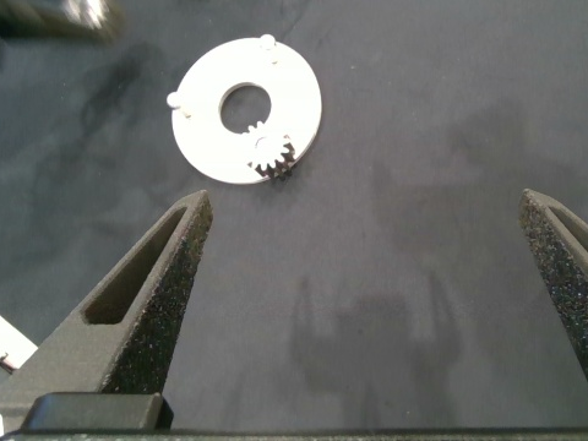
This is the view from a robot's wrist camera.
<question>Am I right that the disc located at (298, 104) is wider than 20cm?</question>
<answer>no</answer>
